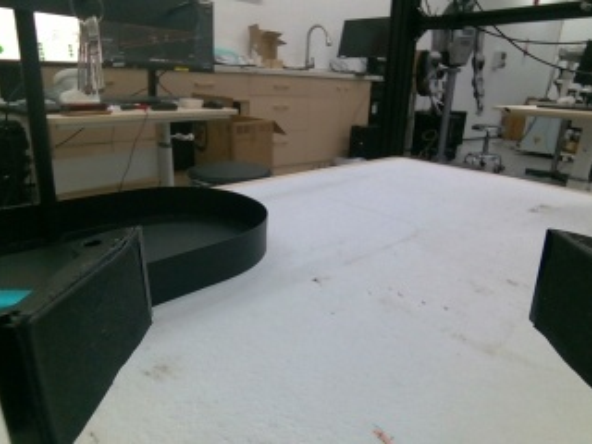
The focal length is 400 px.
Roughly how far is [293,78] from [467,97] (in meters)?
2.118

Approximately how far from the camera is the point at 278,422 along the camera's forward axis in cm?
16.5

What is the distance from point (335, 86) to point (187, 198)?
10.155 feet

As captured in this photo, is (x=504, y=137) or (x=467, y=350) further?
(x=504, y=137)

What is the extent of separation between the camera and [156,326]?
22.4cm

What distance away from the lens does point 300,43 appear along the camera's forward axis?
10.271 ft

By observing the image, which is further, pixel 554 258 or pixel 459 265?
pixel 459 265

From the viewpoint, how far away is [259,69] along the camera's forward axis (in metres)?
2.748

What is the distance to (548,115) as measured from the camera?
181.7 centimetres

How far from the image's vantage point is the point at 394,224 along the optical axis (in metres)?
0.413

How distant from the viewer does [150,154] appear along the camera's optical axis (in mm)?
2094

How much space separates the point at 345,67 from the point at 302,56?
0.451 meters

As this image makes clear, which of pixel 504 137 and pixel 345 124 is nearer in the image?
pixel 345 124

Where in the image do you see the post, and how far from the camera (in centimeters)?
[37,119], 29.6 centimeters

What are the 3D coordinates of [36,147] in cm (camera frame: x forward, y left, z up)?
(30.3, 19.6, 5.7)

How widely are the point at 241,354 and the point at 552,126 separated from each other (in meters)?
4.496

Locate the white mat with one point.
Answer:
(389,250)

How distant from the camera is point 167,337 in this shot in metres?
0.215

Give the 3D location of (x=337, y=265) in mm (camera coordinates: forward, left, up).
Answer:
(312, -32, -34)
